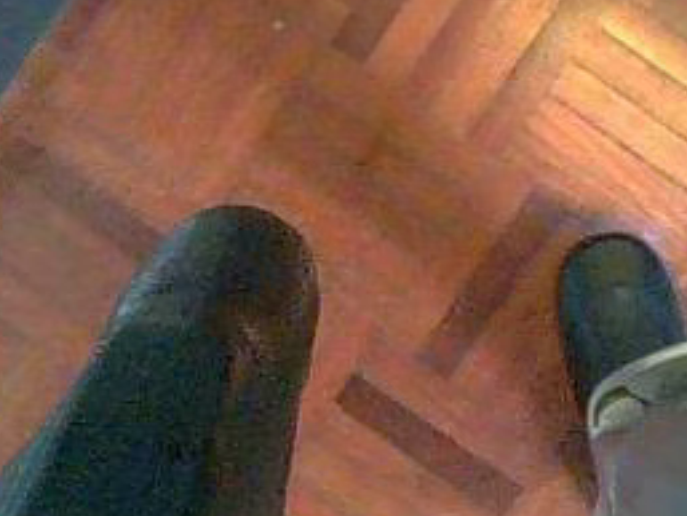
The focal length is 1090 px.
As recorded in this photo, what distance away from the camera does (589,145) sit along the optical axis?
0.616 metres

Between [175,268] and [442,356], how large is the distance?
0.549 metres

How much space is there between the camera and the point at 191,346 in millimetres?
75

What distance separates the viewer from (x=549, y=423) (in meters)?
0.627

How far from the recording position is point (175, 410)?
2.72 inches

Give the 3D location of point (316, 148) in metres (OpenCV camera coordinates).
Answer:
(-0.014, -0.063, 0.637)

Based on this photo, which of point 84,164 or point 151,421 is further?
point 84,164

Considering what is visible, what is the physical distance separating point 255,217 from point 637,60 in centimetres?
54.8

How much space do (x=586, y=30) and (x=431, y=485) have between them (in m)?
0.278

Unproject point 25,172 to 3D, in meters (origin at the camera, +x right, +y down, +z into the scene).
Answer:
(-0.181, -0.050, 0.659)

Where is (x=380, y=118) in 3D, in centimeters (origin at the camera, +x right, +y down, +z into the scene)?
(2.3, -8.0, 63.1)

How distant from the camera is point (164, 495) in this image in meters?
0.064

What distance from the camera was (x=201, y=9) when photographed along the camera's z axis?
64.1 cm

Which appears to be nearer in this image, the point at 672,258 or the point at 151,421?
the point at 151,421

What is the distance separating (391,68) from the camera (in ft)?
2.062

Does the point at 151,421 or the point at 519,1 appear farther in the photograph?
the point at 519,1

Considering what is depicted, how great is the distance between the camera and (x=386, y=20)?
62.8 centimetres

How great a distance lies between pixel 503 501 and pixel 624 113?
23.5 centimetres

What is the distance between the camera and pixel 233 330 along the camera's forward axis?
0.257 feet

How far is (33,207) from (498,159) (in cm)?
27.1

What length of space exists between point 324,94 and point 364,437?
0.199m
